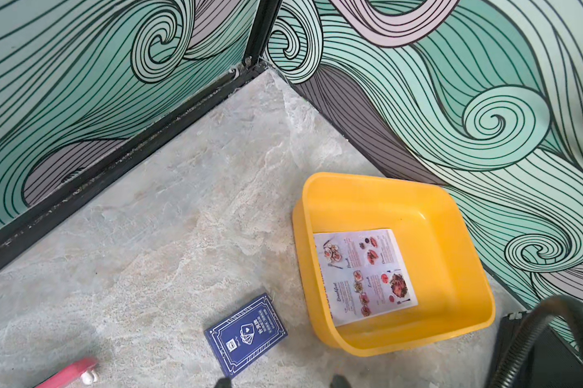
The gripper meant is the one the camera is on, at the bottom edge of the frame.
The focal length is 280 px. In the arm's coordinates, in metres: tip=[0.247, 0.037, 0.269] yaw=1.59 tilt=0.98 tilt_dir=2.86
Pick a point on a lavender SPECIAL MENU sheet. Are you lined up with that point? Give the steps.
Lavender SPECIAL MENU sheet: pixel (369, 288)
Going straight down, the gripper lands at: (186, 374)
Gap right in the image ≈ 0.278 m
Gap up in the image ≈ 0.121 m
Image right, in the arm's axes = (cos(yaw), sin(yaw)) = (cos(1.59), sin(1.59)) = (-0.019, 1.000)
Image up, in the arm's axes = (-sin(yaw), cos(yaw)) = (-1.000, -0.019)
Move = gap right · image right + gap up · image up = 0.278 · (-0.019, 1.000) + 0.121 · (-1.000, -0.019) = (-0.126, 0.276) m
Target = tip + move = (0.247, 0.037) + (-0.126, 0.276) = (0.121, 0.313) m
Distance to move = √((-0.126)² + 0.276²) = 0.303 m
Lined up (within 0.02 m)? 0.303 ≥ 0.02, so no
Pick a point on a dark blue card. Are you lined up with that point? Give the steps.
Dark blue card: pixel (249, 331)
Going straight down, the gripper lands at: (186, 374)
Gap right in the image ≈ 0.067 m
Gap up in the image ≈ 0.046 m
Image right, in the arm's axes = (cos(yaw), sin(yaw)) = (cos(1.59), sin(1.59)) = (-0.019, 1.000)
Image up, in the arm's axes = (-sin(yaw), cos(yaw)) = (-1.000, -0.019)
Move = gap right · image right + gap up · image up = 0.067 · (-0.019, 1.000) + 0.046 · (-1.000, -0.019) = (-0.047, 0.066) m
Target = tip + move = (0.247, 0.037) + (-0.047, 0.066) = (0.200, 0.103) m
Distance to move = √((-0.047)² + 0.066²) = 0.081 m
Lined up (within 0.02 m)? 0.081 ≥ 0.02, so no
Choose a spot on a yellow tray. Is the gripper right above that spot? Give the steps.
Yellow tray: pixel (344, 203)
Going straight down, the gripper lands at: (186, 374)
Gap right in the image ≈ 0.236 m
Gap up in the image ≈ 0.260 m
Image right, in the arm's axes = (cos(yaw), sin(yaw)) = (cos(1.59), sin(1.59)) = (-0.019, 1.000)
Image up, in the arm's axes = (-sin(yaw), cos(yaw)) = (-1.000, -0.019)
Move = gap right · image right + gap up · image up = 0.236 · (-0.019, 1.000) + 0.260 · (-1.000, -0.019) = (-0.264, 0.231) m
Target = tip + move = (0.247, 0.037) + (-0.264, 0.231) = (-0.017, 0.268) m
Distance to move = √((-0.264)² + 0.231²) = 0.351 m
Lined up (within 0.02 m)? 0.351 ≥ 0.02, so no
